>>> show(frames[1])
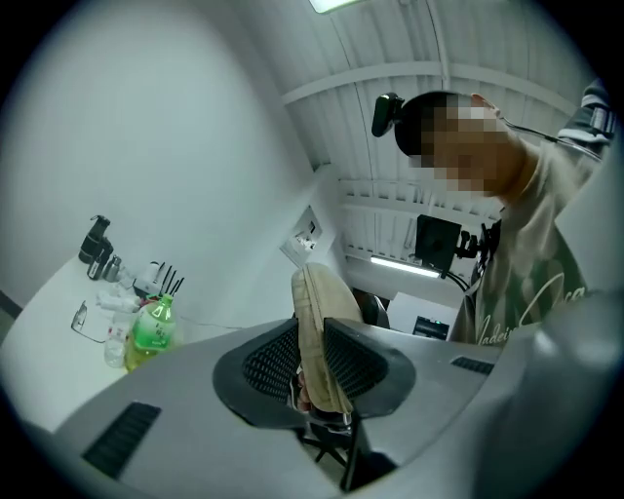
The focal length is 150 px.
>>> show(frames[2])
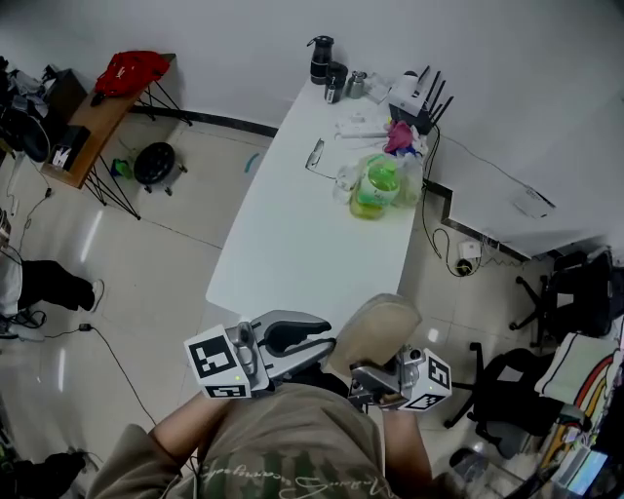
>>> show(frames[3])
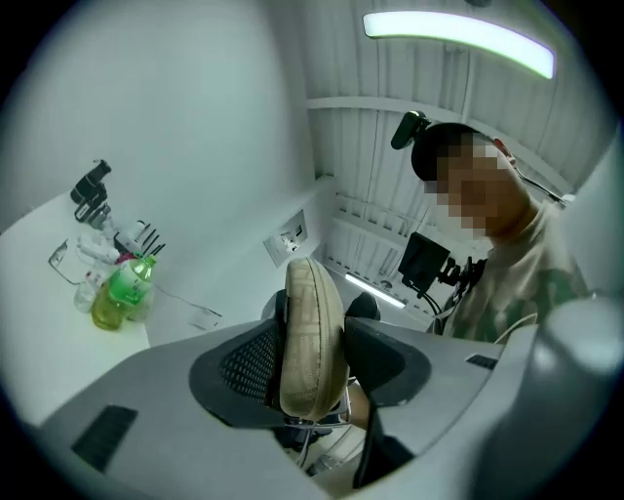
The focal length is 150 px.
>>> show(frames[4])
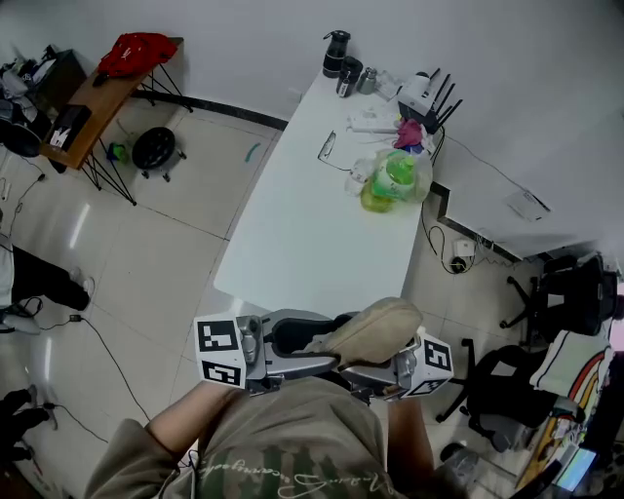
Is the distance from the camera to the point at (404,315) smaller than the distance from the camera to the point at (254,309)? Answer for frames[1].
No.
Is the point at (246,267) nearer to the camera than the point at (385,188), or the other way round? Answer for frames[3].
The point at (246,267).
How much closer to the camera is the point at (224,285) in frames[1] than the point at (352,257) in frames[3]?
183 cm.
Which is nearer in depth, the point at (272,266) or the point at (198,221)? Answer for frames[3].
The point at (198,221).
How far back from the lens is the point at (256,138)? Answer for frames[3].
101 cm.
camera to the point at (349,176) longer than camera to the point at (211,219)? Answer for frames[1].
Yes.
